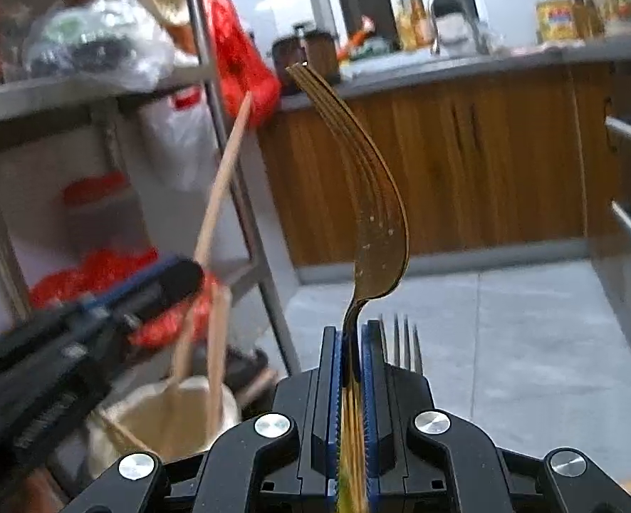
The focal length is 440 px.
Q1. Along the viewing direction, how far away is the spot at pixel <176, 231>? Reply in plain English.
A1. 122.4 cm, roughly.

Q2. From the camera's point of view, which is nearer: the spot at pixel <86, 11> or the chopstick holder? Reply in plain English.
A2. Closer: the chopstick holder

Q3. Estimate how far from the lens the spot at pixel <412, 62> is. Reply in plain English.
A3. Looks like 181.4 cm.

